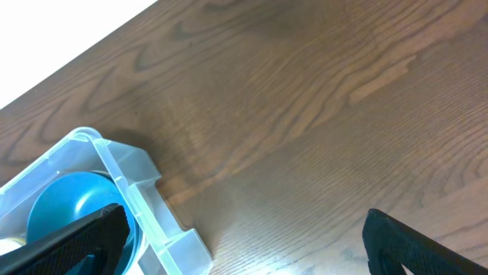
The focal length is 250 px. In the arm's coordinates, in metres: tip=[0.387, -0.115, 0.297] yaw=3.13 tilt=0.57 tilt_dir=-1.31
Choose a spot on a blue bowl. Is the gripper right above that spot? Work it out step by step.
Blue bowl: pixel (81, 192)
Spot straight below the gripper: (276, 181)
Gap right in the image ≈ -0.305 m
Gap up in the image ≈ -0.019 m
Image right, in the arm's axes = (cos(yaw), sin(yaw)) = (cos(3.13), sin(3.13)) = (-1.000, 0.012)
Image up, in the arm's axes = (-sin(yaw), cos(yaw)) = (-0.012, -1.000)
Move = gap right × image right + gap up × image up = -0.305 × (-1.000, 0.012) + (-0.019) × (-0.012, -1.000) = (0.305, 0.015) m
Goal = tip + move = (0.387, -0.115) + (0.305, 0.015) = (0.692, -0.100) m
Length of the move = √(0.305² + 0.015²) = 0.305 m
Lined up (within 0.02 m)? 0.305 ≥ 0.02, so no
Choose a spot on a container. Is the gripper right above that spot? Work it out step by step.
Container: pixel (84, 152)
Spot straight below the gripper: (276, 181)
Gap right in the image ≈ -0.268 m
Gap up in the image ≈ 0.042 m
Image right, in the arm's axes = (cos(yaw), sin(yaw)) = (cos(3.13), sin(3.13)) = (-1.000, 0.012)
Image up, in the arm's axes = (-sin(yaw), cos(yaw)) = (-0.012, -1.000)
Move = gap right × image right + gap up × image up = -0.268 × (-1.000, 0.012) + 0.042 × (-0.012, -1.000) = (0.267, -0.045) m
Goal = tip + move = (0.387, -0.115) + (0.267, -0.045) = (0.654, -0.160) m
Length of the move = √(0.267² + (-0.045)²) = 0.271 m
Lined up (within 0.02 m)? 0.271 ≥ 0.02, so no
